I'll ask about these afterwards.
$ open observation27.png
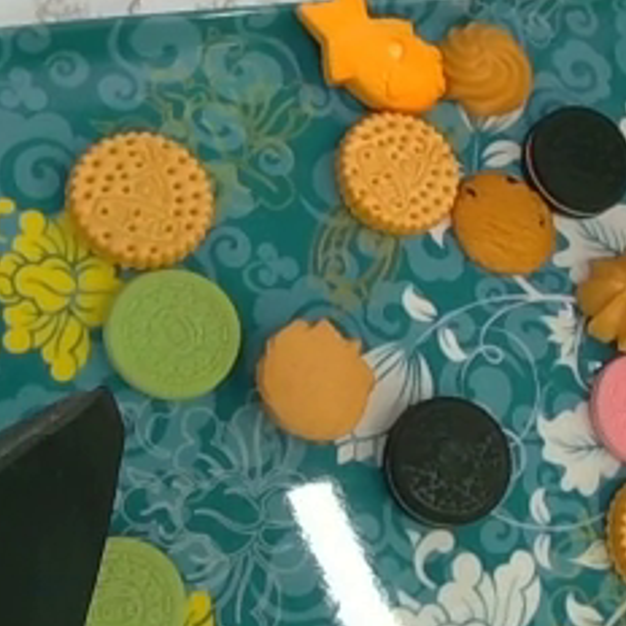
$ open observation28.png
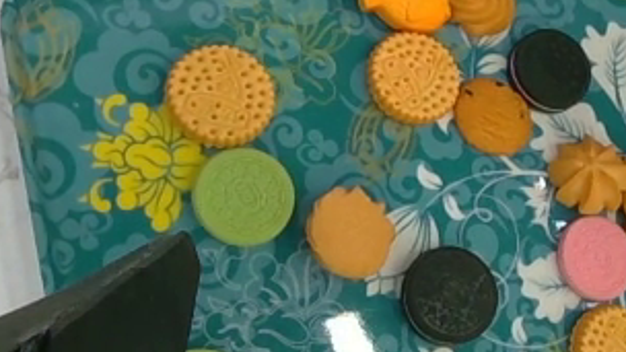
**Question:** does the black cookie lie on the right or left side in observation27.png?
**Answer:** right

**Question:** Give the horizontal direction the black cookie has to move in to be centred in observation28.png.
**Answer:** left

